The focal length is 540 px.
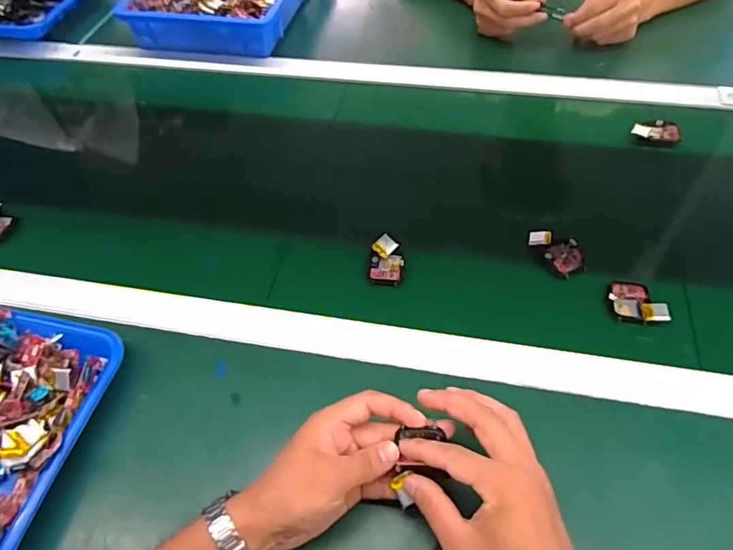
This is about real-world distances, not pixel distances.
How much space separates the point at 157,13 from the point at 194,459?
2.098ft

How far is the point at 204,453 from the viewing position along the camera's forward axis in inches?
20.20

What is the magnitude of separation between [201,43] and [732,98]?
738 mm

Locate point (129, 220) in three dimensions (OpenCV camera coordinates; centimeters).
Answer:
(-25.3, -5.8, 57.2)

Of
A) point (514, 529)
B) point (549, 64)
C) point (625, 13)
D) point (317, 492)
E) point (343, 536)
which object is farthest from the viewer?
point (549, 64)

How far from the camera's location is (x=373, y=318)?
21.52 inches

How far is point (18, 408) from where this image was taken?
44.0 centimetres

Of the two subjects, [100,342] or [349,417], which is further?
[100,342]

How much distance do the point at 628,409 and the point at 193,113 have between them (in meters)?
1.10

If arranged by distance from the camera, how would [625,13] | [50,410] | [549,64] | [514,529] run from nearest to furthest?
[514,529]
[50,410]
[625,13]
[549,64]

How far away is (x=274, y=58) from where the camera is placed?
80.0 cm

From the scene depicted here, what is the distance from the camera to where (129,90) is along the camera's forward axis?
1.05 metres

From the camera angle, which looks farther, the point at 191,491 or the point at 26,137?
the point at 26,137

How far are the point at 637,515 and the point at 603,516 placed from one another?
0.96 inches

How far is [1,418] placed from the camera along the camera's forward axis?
0.43 metres

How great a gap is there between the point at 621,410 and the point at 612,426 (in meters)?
0.02

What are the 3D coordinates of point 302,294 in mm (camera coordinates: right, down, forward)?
(-65, 20, 544)

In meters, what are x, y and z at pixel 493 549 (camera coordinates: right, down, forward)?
(0.075, 0.163, 0.318)

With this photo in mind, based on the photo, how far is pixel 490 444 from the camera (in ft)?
1.15

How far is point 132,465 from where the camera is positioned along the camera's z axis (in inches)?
18.75

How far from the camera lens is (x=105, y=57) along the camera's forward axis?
824 mm

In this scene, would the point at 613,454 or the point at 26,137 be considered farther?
the point at 26,137

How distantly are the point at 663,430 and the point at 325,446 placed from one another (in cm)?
27.2
